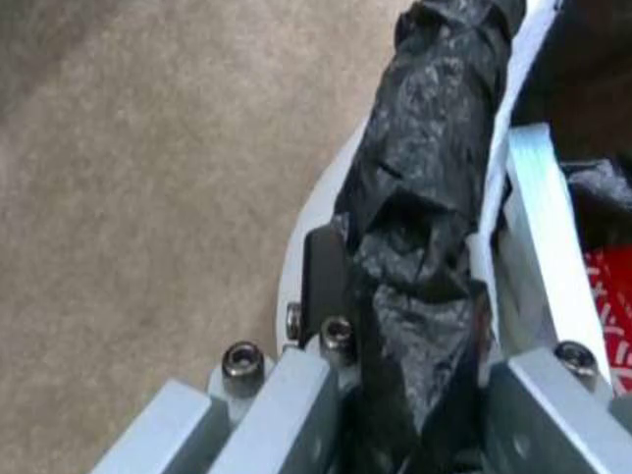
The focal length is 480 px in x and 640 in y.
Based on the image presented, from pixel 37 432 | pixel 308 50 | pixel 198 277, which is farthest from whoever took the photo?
pixel 308 50

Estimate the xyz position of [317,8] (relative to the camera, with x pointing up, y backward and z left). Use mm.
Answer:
(191, -529, -2)

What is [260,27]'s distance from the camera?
50.2 centimetres

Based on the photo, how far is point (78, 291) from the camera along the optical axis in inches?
15.15

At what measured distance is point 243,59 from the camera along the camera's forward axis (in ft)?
1.595

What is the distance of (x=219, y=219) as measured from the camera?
0.430m

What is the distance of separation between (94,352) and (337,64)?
31.6cm

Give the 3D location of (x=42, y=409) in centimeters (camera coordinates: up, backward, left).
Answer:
(-9.5, -35.6, 20.0)

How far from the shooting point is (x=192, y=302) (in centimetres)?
40.4

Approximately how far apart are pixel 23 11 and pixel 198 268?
0.248 metres

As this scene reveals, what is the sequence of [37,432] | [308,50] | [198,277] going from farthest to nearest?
1. [308,50]
2. [198,277]
3. [37,432]

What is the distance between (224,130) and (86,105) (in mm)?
122

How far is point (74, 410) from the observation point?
1.182 ft

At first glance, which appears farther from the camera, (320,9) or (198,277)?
(320,9)

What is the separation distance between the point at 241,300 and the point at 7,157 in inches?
8.45

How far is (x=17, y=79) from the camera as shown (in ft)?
1.387

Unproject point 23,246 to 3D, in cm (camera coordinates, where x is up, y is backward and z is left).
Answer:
(-0.6, -38.5, 23.3)

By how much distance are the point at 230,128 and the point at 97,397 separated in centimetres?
21.0

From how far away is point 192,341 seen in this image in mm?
395

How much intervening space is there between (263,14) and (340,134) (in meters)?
0.131

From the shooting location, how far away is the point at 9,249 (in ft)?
1.253

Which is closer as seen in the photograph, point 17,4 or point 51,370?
point 51,370
